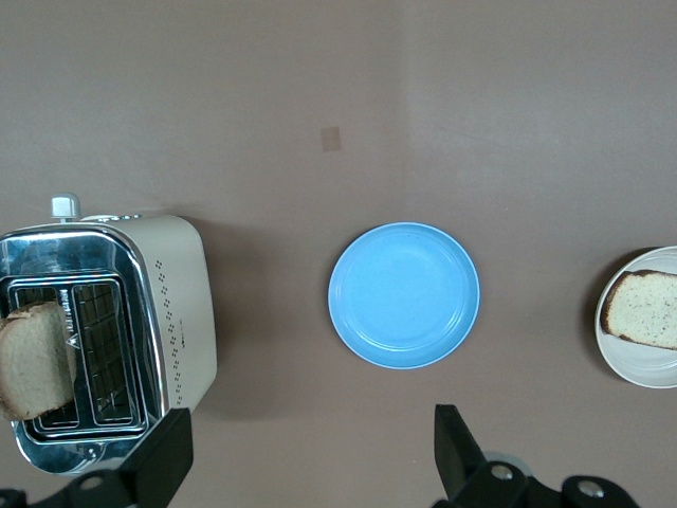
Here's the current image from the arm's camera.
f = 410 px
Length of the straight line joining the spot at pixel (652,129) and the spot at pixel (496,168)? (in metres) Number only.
0.207
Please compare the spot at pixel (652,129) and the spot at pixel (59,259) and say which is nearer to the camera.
spot at pixel (59,259)
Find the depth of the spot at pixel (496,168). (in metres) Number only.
0.535
